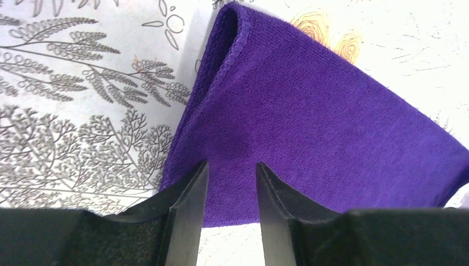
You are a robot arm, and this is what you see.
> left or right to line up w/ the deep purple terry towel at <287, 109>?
To grasp the deep purple terry towel at <287, 109>, the jaws have to slide right.
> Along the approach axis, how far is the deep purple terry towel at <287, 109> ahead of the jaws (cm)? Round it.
Along the gripper's pointing direction, the deep purple terry towel at <287, 109> lies ahead of the fingertips by 4 cm.
